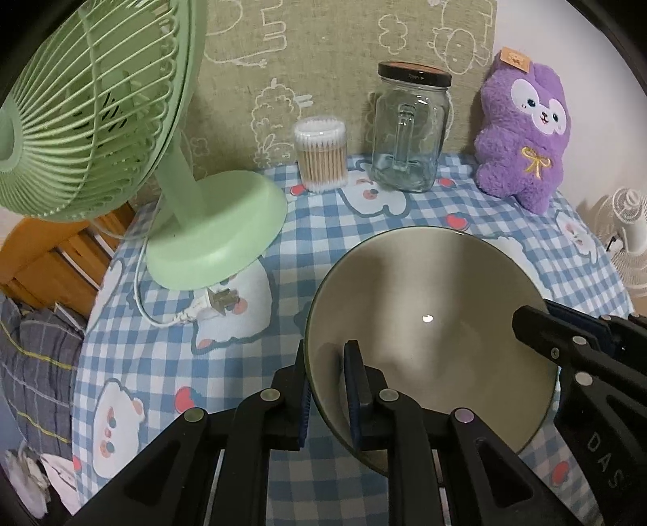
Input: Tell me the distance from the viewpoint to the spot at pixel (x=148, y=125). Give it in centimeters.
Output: Close to 7.8cm.
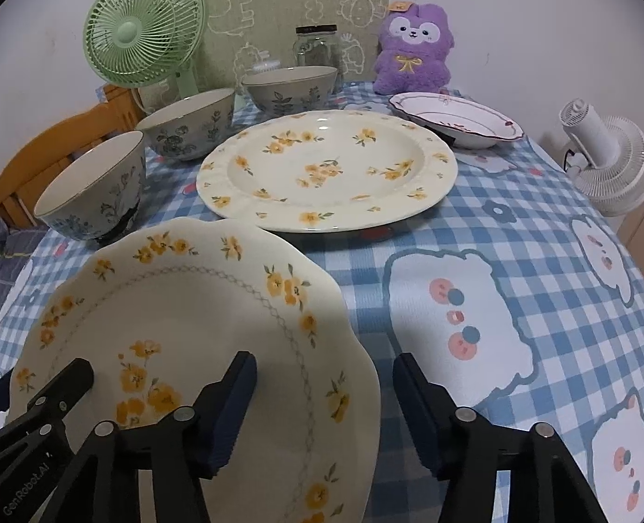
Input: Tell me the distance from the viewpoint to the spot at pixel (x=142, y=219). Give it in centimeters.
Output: Close to 23.2cm.
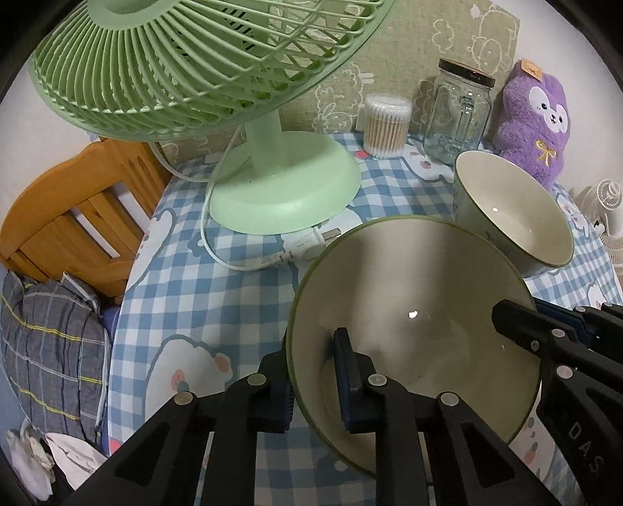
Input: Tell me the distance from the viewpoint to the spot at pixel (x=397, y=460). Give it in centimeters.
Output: Close to 4.3cm.
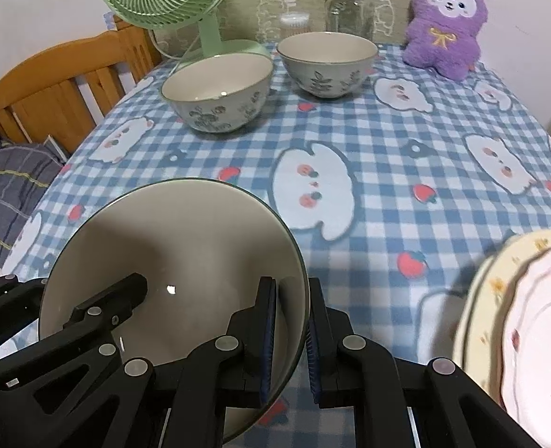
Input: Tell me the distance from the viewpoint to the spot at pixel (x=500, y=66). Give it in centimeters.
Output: Close to 42.0cm.
